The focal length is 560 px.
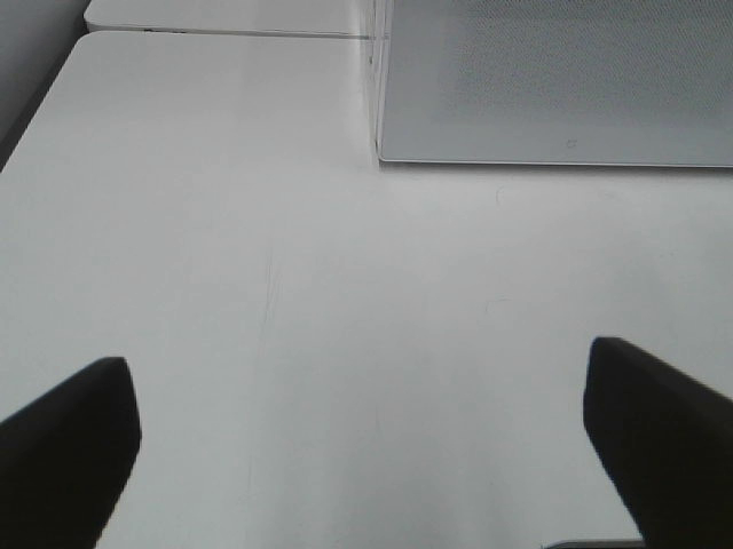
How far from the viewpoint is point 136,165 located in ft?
1.764

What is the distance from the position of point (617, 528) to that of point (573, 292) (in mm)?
176

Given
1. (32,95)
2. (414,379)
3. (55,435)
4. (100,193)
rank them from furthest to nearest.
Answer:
1. (32,95)
2. (100,193)
3. (414,379)
4. (55,435)

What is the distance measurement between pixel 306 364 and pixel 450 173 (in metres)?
0.243

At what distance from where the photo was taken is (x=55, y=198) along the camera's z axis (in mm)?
504

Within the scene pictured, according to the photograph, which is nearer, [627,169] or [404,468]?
[404,468]

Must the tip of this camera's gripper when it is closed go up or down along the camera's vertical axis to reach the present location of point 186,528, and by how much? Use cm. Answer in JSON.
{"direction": "down", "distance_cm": 12.9}

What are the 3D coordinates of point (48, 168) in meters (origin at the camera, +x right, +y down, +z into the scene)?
(-0.293, -0.075, 0.530)

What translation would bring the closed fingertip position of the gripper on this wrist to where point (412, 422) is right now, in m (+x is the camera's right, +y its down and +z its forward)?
(0.032, 0.083, 0.256)

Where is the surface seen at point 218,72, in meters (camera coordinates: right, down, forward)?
(-0.166, -0.202, 0.647)

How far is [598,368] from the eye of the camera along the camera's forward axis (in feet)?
0.379

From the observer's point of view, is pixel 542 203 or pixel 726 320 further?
pixel 542 203

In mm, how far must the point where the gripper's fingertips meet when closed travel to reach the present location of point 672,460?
58

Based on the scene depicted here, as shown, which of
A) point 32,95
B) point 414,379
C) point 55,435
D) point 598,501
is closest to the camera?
point 55,435

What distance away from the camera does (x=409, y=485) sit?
349 millimetres

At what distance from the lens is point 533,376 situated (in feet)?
1.319

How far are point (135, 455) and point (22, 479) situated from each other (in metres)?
0.039

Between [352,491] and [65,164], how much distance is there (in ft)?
1.323

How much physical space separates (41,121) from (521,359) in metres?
0.515

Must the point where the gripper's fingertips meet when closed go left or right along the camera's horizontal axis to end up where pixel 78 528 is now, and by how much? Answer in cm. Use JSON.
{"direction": "left", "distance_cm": 4.9}

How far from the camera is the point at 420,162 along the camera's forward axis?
1.803 feet

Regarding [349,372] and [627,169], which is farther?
[627,169]

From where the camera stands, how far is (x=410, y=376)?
0.399m

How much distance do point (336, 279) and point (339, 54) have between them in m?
0.344

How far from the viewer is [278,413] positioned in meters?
0.377

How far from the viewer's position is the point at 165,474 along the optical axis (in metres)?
0.349

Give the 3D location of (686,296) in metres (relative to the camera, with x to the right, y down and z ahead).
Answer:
(0.256, 0.038, 0.453)
